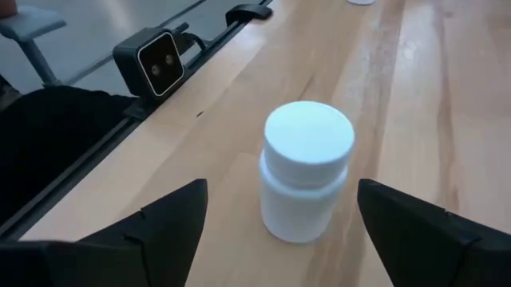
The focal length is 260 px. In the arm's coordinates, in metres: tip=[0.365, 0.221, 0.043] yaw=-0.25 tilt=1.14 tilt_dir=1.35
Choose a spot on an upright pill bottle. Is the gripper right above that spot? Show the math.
Upright pill bottle: pixel (306, 169)
Spot straight below the gripper: (281, 188)
Error right in the image: about 0.009 m
Error up in the image: about -0.003 m
Image right, in the arm's axes = (cos(yaw), sin(yaw)) = (cos(-0.25), sin(-0.25)) = (0.969, -0.247)
Image up, in the arm's axes = (-sin(yaw), cos(yaw)) = (0.247, 0.969)
Move = error right * image right + error up * image up = 0.009 * (0.969, -0.247) + (-0.003) * (0.247, 0.969) = (0.008, -0.005) m
Goal = tip + move = (0.365, 0.221) + (0.008, -0.005) = (0.373, 0.216) m
Length of the move = sqrt(0.008^2 + (-0.005)^2) = 0.009 m
Lined up (within 0.02 m)? 0.009 < 0.02, so yes
